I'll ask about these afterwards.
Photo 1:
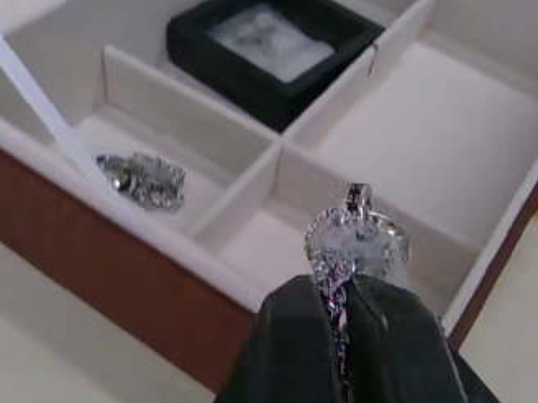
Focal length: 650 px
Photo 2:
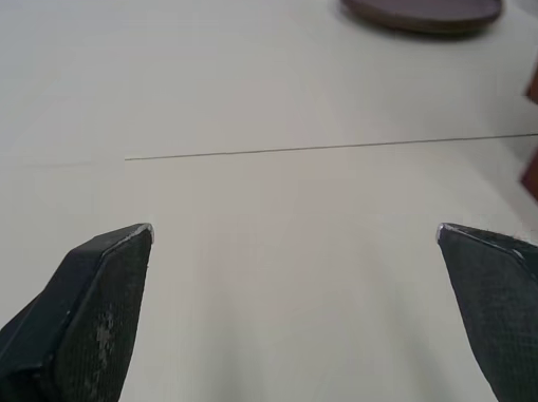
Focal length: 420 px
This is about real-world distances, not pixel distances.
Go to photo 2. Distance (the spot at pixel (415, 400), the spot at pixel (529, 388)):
10.1 cm
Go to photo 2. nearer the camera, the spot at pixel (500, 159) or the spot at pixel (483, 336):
the spot at pixel (483, 336)
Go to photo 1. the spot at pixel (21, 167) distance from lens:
18.0 cm
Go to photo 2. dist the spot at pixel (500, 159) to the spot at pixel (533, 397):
24.9 cm
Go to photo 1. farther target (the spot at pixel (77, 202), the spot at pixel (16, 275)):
the spot at pixel (16, 275)
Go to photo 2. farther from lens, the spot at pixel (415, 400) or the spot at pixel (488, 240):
the spot at pixel (415, 400)
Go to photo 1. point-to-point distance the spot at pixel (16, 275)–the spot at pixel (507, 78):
23.7 cm
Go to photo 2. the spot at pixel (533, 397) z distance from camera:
6.8 cm
